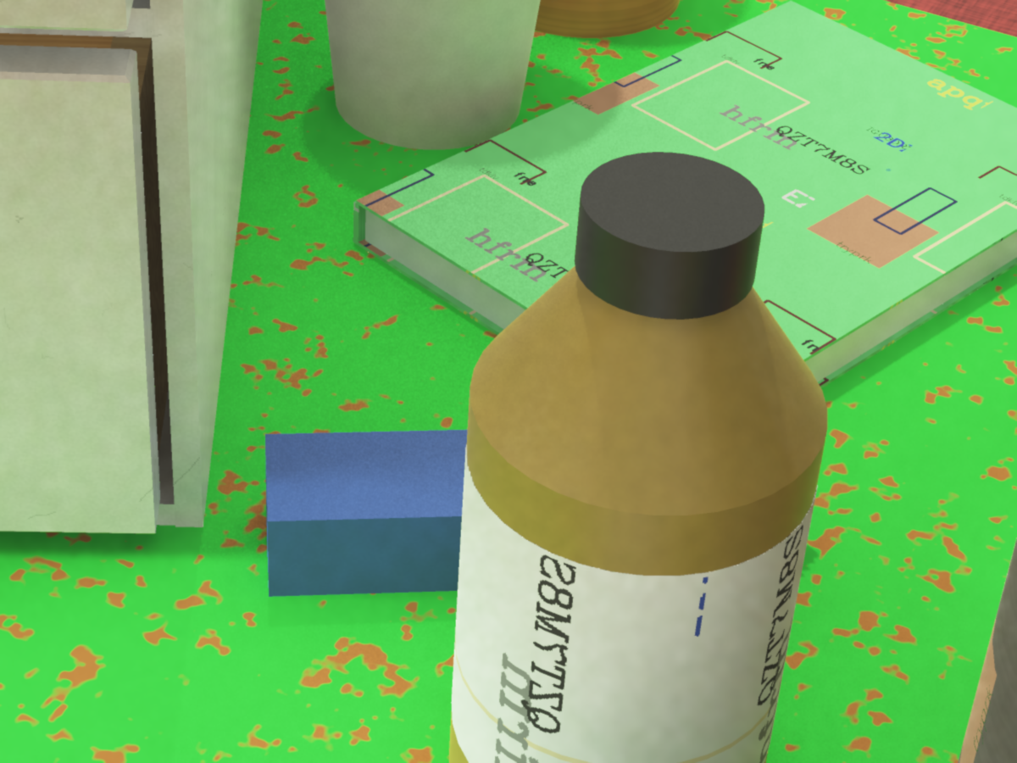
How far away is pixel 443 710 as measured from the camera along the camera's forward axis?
17.43 inches

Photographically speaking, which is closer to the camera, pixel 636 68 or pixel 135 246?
pixel 135 246

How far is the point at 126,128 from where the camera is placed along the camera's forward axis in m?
0.407

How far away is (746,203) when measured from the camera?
0.353 m

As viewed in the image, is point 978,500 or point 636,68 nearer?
point 978,500

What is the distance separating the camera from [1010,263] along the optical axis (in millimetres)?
584

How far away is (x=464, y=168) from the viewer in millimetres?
583

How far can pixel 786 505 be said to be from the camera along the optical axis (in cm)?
36.4

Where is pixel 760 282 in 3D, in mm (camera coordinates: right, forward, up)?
(63, 548, 25)

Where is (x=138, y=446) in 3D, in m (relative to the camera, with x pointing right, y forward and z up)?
(-0.077, 0.454, -0.014)

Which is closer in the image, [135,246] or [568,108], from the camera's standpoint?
[135,246]

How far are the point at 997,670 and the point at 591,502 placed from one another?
0.070 meters

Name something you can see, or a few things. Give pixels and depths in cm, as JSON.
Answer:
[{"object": "bottle", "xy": [636, 490], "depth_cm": 35.2}]

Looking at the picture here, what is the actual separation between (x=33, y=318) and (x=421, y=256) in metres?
0.147

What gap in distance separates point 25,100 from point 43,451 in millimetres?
84

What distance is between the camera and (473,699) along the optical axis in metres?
0.401

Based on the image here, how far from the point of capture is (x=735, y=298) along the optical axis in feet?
1.154

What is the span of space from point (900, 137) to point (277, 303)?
0.184 meters
